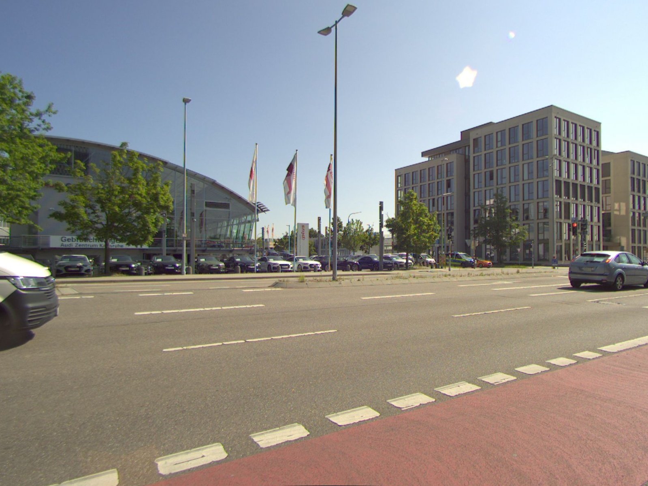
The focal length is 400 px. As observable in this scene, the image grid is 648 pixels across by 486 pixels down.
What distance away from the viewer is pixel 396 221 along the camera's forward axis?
35.0 meters

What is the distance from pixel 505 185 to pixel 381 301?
72811 millimetres

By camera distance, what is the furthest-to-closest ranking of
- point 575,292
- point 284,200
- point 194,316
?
point 284,200 → point 575,292 → point 194,316

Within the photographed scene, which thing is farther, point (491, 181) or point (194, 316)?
point (491, 181)

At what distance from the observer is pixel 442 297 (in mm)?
11545

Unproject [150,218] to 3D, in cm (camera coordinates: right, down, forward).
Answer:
(-1028, -136, 2386)

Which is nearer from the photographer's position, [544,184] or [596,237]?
[544,184]

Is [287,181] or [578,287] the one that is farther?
[287,181]

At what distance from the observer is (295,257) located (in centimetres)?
3337

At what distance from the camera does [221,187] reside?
45405 mm

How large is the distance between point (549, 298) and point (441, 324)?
594 cm

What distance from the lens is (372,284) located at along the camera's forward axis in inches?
596

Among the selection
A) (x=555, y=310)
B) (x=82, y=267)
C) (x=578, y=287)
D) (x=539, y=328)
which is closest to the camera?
(x=539, y=328)

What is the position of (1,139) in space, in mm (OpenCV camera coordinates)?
(-16197, -4975, 20476)

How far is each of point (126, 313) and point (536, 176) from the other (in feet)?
246

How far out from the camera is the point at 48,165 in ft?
69.5

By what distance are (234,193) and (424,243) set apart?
22.7 metres

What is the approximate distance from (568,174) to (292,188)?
6209 centimetres

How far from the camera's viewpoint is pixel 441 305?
9.96 m

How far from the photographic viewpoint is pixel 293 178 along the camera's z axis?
29774mm

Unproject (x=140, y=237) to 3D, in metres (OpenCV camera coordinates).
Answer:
(-11.12, -0.35, 24.51)

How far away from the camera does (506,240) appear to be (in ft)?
244

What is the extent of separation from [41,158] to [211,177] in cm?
2248
